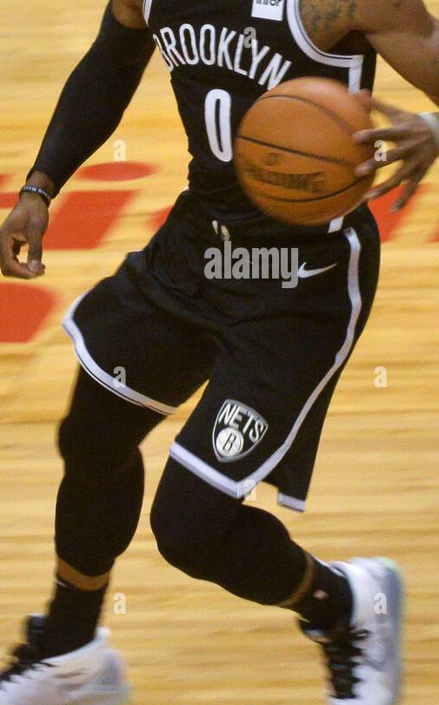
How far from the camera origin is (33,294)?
37.9ft

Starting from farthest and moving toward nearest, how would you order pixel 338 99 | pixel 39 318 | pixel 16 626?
pixel 39 318, pixel 16 626, pixel 338 99

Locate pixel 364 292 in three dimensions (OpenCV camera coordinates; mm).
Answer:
(279, -114, 6915)

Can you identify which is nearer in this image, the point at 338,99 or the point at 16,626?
the point at 338,99

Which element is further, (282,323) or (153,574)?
(153,574)

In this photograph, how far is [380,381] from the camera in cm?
1038

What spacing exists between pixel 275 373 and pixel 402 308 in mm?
4642

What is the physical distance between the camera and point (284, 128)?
20.5 feet

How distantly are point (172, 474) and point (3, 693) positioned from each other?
0.88 metres

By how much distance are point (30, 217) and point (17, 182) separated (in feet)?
19.3

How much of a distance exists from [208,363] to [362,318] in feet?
1.02

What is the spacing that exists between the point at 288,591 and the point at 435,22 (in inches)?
46.2

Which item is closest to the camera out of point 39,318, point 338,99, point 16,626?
point 338,99

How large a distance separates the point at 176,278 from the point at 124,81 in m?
0.61

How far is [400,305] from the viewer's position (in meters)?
11.3

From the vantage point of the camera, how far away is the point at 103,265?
11759mm

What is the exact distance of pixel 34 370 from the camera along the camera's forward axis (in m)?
10.6

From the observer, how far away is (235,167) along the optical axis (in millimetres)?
6555

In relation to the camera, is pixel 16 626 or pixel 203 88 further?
pixel 16 626

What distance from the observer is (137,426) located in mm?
6973

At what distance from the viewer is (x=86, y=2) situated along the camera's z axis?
16596 millimetres

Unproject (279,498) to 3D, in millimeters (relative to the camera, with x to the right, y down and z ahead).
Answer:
(115, 278, 6875)

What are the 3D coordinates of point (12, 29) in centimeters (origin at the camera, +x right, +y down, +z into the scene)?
(-93, -145, 1612)
